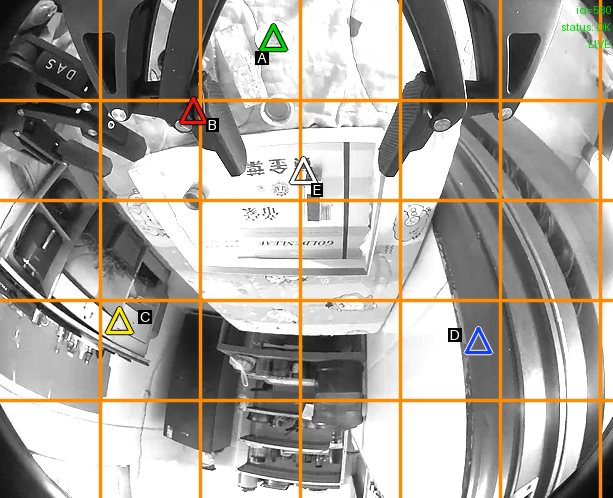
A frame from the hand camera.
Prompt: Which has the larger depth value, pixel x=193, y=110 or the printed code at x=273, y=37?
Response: The printed code at x=273, y=37.

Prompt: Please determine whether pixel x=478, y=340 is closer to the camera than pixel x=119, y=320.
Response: Yes.

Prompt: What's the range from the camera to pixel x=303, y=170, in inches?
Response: 10.1 in.

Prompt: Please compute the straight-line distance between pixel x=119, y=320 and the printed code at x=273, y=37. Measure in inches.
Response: 61.8 in.

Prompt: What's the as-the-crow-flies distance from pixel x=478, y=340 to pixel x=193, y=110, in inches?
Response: 12.0 in.

